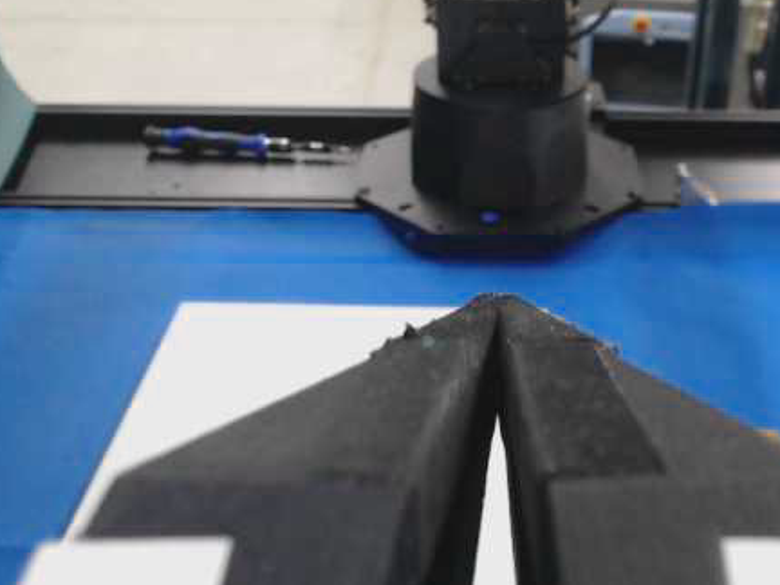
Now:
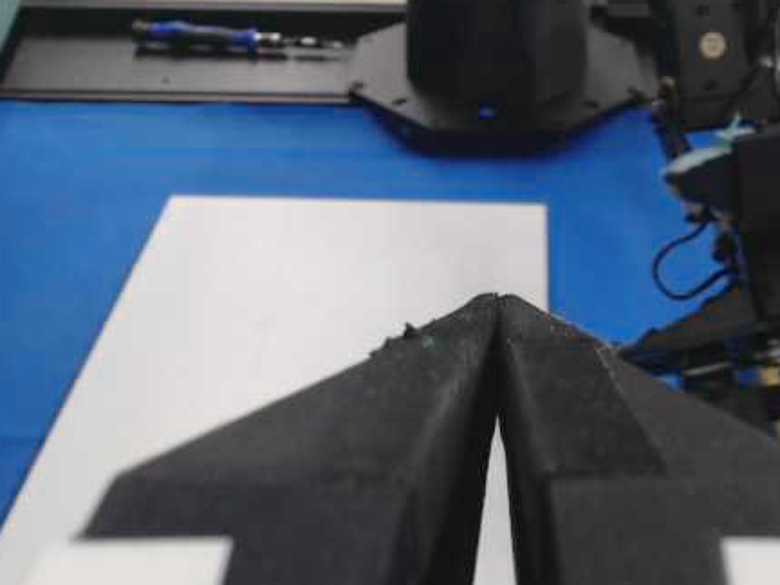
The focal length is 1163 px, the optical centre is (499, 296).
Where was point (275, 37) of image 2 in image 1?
[284, 141]
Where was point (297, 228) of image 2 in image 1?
[304, 334]
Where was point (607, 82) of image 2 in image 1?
[607, 186]
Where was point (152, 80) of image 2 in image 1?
[164, 185]
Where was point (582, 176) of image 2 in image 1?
[583, 279]
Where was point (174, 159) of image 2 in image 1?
[184, 265]
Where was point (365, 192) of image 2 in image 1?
[371, 297]
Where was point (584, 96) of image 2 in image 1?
[584, 201]
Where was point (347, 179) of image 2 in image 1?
[353, 284]
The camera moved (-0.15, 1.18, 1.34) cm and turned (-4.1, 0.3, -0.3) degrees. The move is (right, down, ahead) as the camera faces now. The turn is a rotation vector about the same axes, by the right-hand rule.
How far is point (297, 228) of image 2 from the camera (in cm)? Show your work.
Match in image 1: (304, 334)
Lens distortion: small
Without the rotation = (304, 334) rotated by (4.1, -0.3, 0.3) degrees = (298, 250)
Shift in y = 250 - 228 = 22 px
Pixels from centre = 250 - 296 = -46 px
Depth = (focal length * move down - pixels from centre * move ahead) / shift = (1163 * 1.18 - (-46) * 1.34) / 22 = (1372.34 - (-61.64)) / 22 = 1433.98 / 22 = 65.2 cm
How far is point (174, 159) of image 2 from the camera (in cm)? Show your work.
Match in image 1: (184, 265)
Lens distortion: small
Without the rotation = (184, 265) rotated by (4.1, -0.3, 0.3) degrees = (176, 180)
Shift in y = 180 - 159 = 21 px
Pixels from centre = 180 - 296 = -116 px
Depth = (focal length * move down - pixels from centre * move ahead) / shift = (1163 * 1.18 - (-116) * 1.34) / 21 = (1372.34 - (-155.44)) / 21 = 1527.78 / 21 = 72.8 cm
